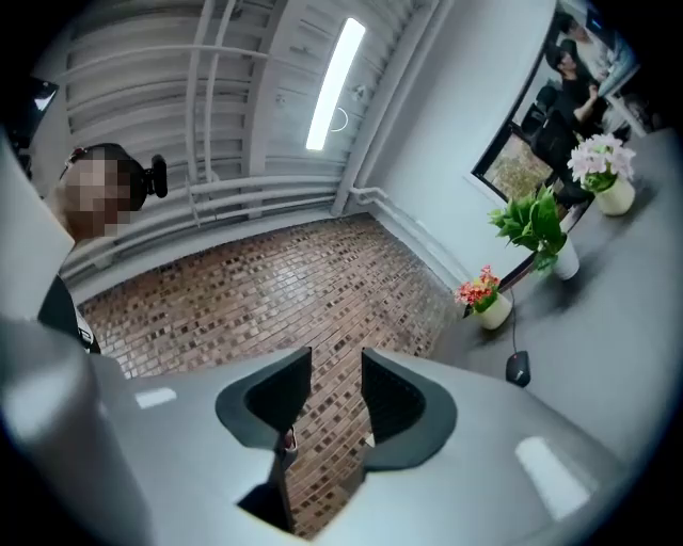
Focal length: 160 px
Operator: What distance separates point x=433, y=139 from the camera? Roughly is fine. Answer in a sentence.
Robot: From the look of it, point x=433, y=139 is 1.6 m from the camera.
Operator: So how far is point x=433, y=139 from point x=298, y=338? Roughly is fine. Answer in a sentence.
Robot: The distance from point x=433, y=139 to point x=298, y=338 is 2.8 m.
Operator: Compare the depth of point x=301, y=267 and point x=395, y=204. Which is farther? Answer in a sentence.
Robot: Of point x=301, y=267 and point x=395, y=204, the one sitting further away is point x=395, y=204.
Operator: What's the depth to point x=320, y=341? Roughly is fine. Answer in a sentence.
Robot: Measured from the camera, point x=320, y=341 is 1.2 m away.
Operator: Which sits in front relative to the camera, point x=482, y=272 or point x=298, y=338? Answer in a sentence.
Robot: From the camera's viewpoint, the closer of point x=482, y=272 and point x=298, y=338 is point x=482, y=272.
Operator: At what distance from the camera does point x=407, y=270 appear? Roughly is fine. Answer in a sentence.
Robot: Measured from the camera, point x=407, y=270 is 2.1 m away.
